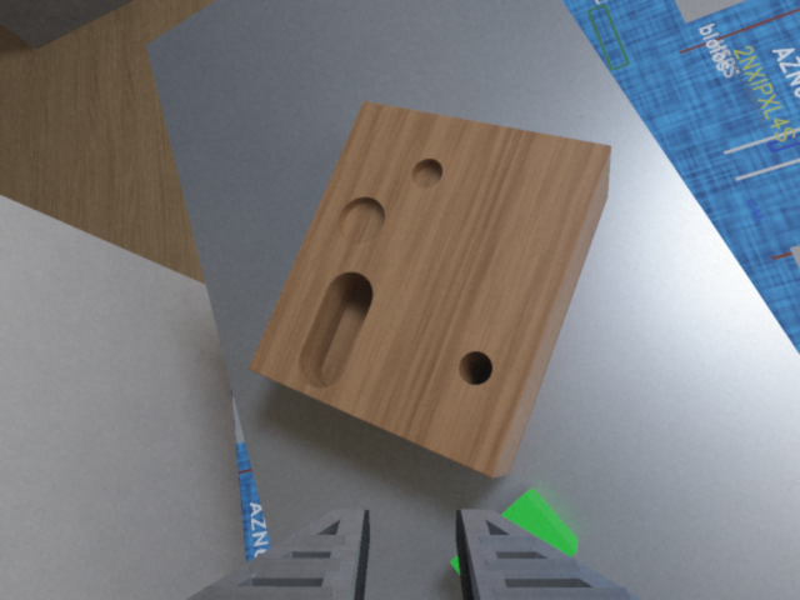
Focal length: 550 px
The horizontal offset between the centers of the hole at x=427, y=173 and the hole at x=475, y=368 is 10.6 cm.
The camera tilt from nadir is 24 deg.
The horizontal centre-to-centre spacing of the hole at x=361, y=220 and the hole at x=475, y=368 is 10.1 cm.
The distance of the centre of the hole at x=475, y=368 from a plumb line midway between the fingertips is 5.3 cm.
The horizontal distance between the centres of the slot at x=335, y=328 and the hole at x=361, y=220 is 6.0 cm.
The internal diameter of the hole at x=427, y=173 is 1.7 cm.
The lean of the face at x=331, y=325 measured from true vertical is 1 deg.
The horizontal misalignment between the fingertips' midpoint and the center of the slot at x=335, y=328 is 11.7 cm.
